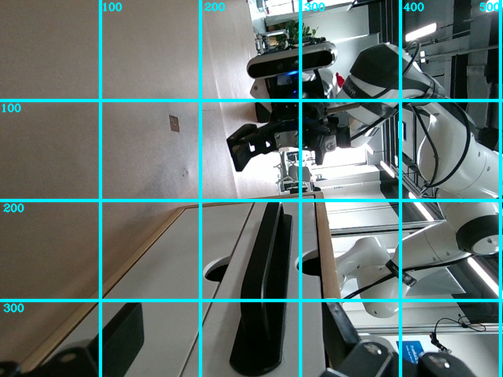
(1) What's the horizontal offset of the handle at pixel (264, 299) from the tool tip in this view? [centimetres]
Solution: right 1.6
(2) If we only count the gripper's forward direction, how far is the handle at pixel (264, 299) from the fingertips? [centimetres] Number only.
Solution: 1.4
